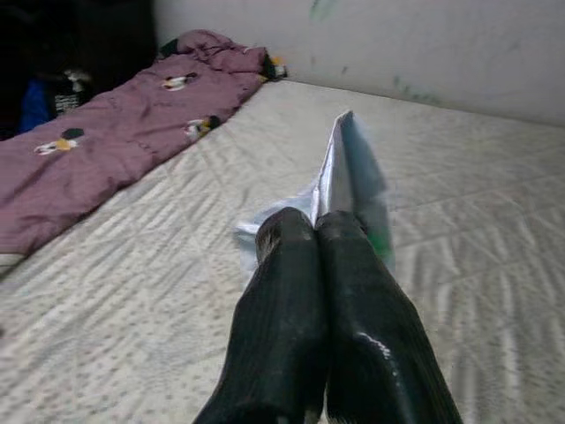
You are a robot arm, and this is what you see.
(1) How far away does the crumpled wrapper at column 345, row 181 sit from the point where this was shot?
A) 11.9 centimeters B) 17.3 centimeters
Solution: A
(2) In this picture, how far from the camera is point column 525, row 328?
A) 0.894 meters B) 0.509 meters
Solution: B
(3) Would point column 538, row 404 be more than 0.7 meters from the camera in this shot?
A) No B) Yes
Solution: A
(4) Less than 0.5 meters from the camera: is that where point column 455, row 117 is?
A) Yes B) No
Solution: B
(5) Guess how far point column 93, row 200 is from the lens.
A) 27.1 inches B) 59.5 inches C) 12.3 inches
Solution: A
